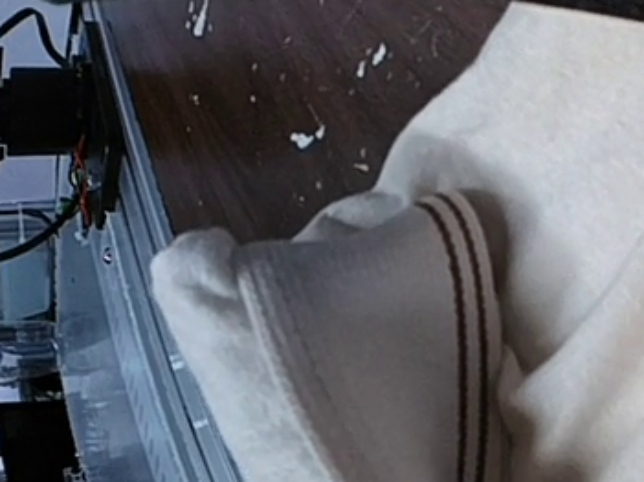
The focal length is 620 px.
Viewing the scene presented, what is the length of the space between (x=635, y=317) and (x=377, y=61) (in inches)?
3.14

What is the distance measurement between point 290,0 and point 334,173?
5.5 centimetres

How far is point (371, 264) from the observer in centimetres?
8.8

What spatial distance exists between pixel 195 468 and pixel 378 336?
0.641ft

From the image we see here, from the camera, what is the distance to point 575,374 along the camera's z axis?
73 millimetres

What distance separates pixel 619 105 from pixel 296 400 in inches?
2.21

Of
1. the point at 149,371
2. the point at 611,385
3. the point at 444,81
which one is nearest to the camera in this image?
the point at 611,385

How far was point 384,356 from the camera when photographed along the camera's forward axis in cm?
8.4

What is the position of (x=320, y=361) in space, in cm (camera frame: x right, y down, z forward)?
(0.0, 1.6, 8.1)

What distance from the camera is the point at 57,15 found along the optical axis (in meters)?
0.593

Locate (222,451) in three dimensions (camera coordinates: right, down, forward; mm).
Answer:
(-38, 77, 221)

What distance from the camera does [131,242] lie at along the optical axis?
0.341m

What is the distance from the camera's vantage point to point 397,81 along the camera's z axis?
0.120 m

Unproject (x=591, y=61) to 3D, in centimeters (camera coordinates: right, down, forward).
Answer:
(3.5, -2.5, 7.5)

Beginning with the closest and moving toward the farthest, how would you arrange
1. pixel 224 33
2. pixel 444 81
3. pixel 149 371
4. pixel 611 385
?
pixel 611 385 < pixel 444 81 < pixel 224 33 < pixel 149 371

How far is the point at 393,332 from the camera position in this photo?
8.5 centimetres

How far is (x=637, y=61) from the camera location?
0.069m

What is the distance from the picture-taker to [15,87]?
38.7 cm

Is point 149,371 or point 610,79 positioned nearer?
point 610,79

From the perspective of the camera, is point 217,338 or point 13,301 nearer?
point 217,338

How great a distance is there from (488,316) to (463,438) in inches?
0.71

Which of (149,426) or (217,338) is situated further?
(149,426)

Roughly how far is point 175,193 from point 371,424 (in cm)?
19.7
